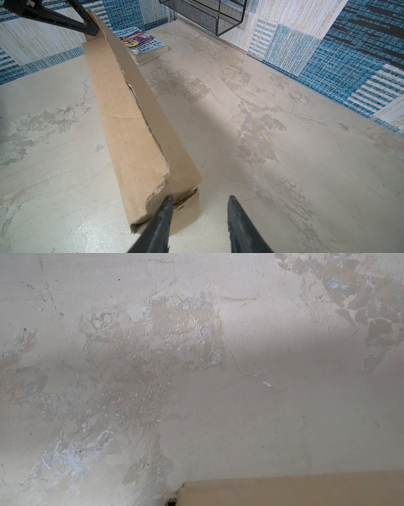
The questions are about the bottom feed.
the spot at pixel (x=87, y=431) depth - 261 mm
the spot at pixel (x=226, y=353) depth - 305 mm
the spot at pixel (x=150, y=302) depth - 310 mm
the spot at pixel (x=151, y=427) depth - 271 mm
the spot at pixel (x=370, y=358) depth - 328 mm
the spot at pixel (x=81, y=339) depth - 287 mm
